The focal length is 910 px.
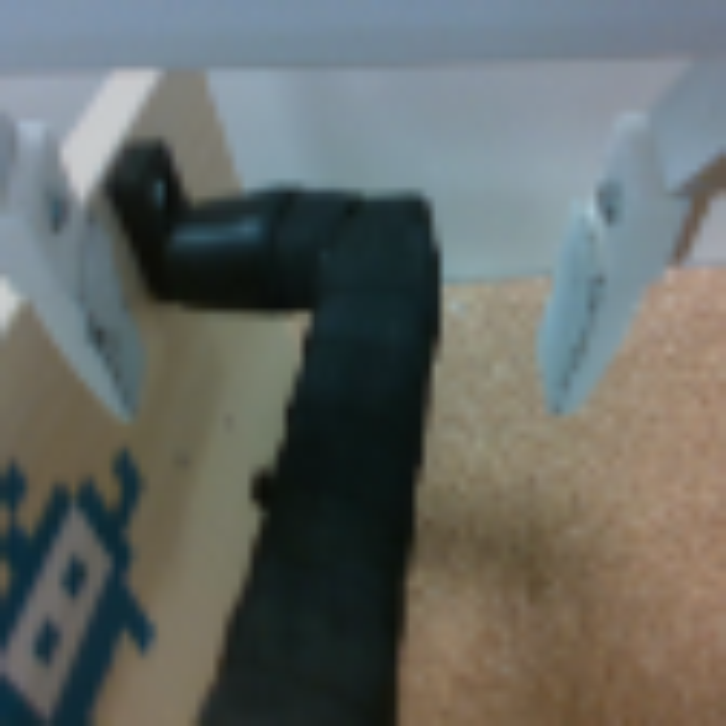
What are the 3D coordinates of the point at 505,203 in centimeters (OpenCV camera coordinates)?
(6.4, -7.8, 43.6)

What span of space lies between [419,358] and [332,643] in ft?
0.220

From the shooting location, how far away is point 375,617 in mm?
147

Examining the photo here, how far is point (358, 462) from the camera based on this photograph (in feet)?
0.543

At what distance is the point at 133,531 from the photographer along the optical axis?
0.230 meters

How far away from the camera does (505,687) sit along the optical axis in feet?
0.966

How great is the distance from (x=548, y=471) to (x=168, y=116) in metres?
0.193

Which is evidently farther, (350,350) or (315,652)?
(350,350)

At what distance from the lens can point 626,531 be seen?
32.9 cm

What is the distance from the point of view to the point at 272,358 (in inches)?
12.77

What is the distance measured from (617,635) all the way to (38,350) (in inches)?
8.17

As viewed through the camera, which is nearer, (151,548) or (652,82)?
(151,548)

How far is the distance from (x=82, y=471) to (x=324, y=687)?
97mm

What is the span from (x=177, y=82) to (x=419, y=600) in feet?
0.624

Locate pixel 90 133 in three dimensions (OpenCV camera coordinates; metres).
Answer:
(-0.073, -0.060, 0.238)

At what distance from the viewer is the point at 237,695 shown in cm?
13.7

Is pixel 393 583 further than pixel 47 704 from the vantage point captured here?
No

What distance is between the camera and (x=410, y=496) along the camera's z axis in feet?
0.553

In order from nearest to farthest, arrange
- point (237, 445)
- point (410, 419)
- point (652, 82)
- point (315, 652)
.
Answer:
point (315, 652) → point (410, 419) → point (237, 445) → point (652, 82)

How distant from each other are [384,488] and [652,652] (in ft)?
0.569

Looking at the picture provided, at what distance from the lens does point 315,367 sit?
0.186 m

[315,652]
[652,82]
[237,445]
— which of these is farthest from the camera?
[652,82]

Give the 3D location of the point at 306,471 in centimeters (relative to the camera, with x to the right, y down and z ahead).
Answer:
(-1.2, 1.9, 16.5)
